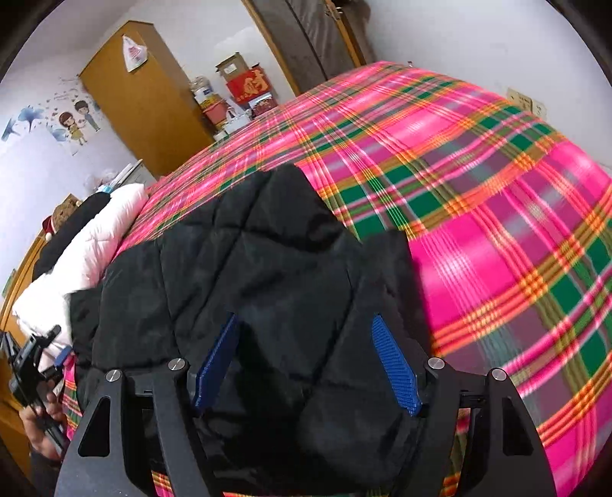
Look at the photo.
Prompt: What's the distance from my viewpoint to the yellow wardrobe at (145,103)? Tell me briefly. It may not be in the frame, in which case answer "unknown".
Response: About 58.8 inches.

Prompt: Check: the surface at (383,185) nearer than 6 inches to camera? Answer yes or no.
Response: no

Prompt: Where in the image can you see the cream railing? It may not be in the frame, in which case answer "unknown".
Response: unknown

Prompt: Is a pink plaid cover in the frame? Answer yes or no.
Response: yes

